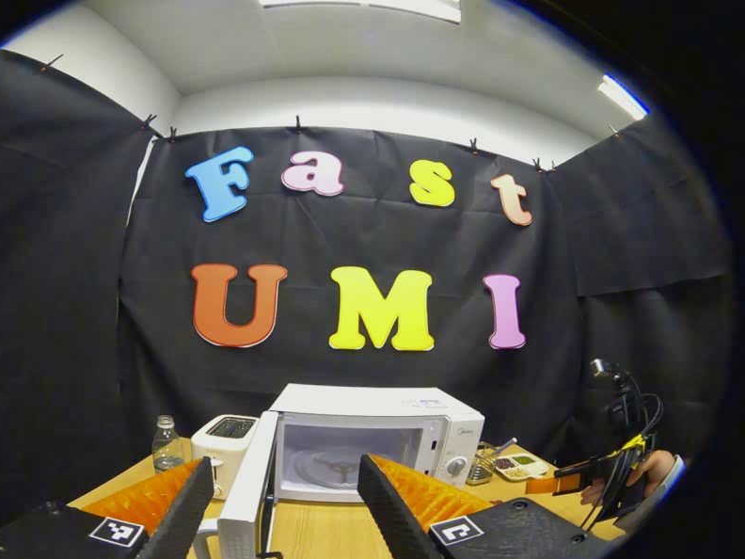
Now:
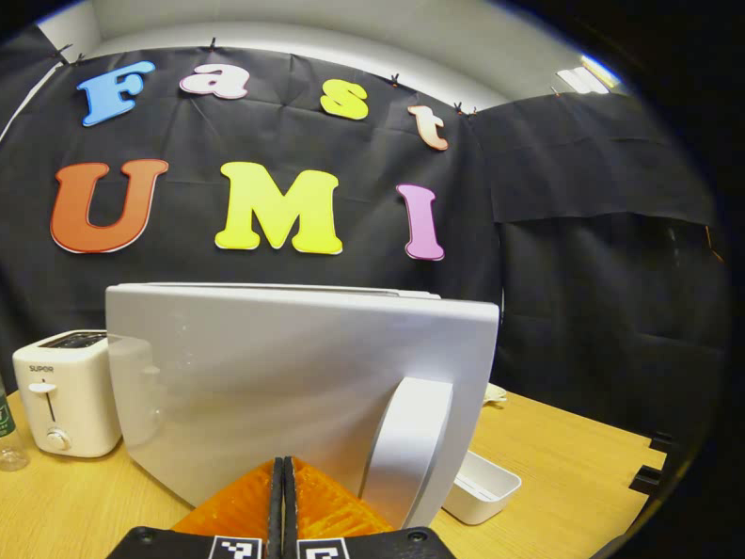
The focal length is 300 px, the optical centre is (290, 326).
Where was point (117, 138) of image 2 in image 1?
[237, 238]
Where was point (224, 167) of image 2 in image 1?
[333, 273]
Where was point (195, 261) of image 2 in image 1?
[312, 357]
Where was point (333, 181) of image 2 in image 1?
[427, 279]
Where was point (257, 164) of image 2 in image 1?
[361, 267]
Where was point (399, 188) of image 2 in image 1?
[486, 280]
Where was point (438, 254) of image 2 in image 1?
[520, 342]
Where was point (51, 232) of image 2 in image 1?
[195, 326]
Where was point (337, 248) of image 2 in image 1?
[429, 345]
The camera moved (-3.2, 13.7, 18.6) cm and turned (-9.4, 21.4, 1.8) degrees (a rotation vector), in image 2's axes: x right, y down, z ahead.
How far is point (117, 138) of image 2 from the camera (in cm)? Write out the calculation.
Match in image 1: (237, 238)
Lens distortion: too large to triangulate
Estimated depth ≈ 55.7 cm
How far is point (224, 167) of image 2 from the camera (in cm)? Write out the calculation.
Match in image 1: (333, 273)
Lens distortion: too large to triangulate
Estimated depth ≈ 67.2 cm
